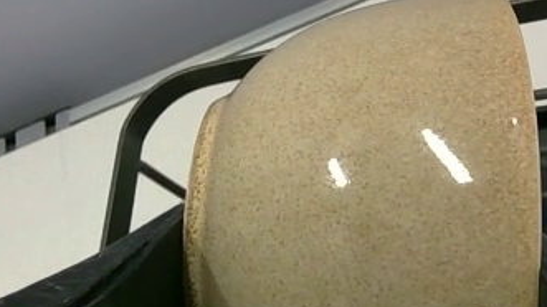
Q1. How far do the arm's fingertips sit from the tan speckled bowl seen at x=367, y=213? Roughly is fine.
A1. Around 2 in, I'd say.

